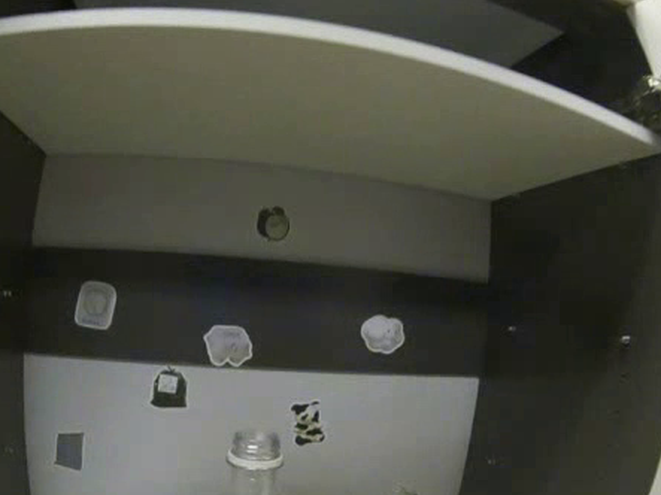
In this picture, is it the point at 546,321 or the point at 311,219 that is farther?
the point at 311,219

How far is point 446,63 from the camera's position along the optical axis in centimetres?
25.8

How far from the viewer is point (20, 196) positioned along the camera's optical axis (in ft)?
1.204

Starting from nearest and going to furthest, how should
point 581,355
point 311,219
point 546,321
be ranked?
point 581,355 → point 546,321 → point 311,219

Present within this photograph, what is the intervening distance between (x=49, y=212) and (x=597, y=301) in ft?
1.670

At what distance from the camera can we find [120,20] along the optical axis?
0.716ft

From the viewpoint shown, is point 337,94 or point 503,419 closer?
point 337,94

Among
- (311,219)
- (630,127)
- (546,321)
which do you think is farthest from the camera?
(311,219)

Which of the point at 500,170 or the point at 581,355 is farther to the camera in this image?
the point at 500,170

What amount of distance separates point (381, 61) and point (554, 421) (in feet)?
1.148

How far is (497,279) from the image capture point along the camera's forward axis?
1.651 feet

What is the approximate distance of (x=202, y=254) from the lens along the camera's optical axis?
0.448 meters

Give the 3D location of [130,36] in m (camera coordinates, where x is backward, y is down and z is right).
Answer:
(-0.231, -0.143, -0.105)

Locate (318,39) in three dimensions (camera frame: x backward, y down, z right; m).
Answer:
(-0.244, -0.133, -0.003)

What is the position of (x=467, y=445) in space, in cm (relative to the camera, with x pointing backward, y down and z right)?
(-48.5, 24.6, 16.4)

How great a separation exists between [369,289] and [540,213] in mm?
197

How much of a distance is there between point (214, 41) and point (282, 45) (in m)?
0.038

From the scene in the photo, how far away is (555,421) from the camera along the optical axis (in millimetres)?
363

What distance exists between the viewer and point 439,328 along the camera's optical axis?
0.494 meters

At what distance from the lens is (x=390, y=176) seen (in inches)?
19.41

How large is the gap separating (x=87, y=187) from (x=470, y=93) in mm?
361

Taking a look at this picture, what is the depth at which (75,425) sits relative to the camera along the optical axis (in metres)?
0.390

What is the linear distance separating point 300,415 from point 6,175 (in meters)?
0.378
